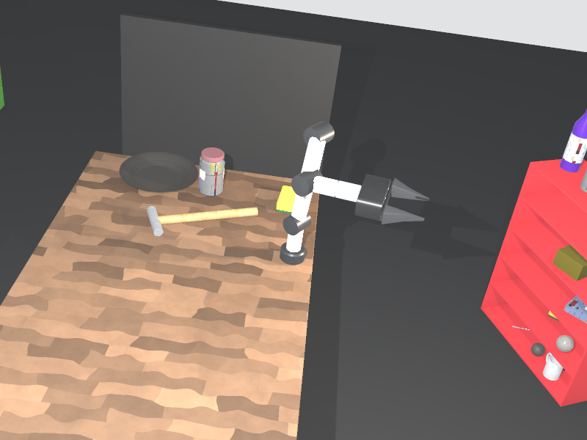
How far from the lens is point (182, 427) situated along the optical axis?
1.521 meters

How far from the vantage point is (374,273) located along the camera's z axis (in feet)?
11.626

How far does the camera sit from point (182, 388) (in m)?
1.608

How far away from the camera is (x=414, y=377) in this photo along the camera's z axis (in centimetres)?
301.2

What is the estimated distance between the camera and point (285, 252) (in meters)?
1.994

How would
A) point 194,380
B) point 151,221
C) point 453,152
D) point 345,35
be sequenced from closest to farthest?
point 194,380 → point 151,221 → point 453,152 → point 345,35

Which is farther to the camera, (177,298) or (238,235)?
(238,235)

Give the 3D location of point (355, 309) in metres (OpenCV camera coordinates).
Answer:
(0.275, 0.398, 3.312)

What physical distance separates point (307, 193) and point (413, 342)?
1650 mm

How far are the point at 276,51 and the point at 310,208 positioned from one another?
1.983ft

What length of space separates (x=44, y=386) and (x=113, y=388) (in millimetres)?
141

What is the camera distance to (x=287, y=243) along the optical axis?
1998 mm

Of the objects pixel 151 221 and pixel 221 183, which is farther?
pixel 221 183

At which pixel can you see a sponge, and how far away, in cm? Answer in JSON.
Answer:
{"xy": [285, 200], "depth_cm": 220.8}

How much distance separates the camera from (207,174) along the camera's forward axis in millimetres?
2190

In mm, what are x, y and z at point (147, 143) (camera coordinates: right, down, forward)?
(-535, -282, 2748)

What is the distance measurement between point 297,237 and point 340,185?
0.310 m

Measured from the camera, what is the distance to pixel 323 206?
13.046 feet

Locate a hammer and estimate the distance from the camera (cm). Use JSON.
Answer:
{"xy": [194, 217], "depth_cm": 210.4}
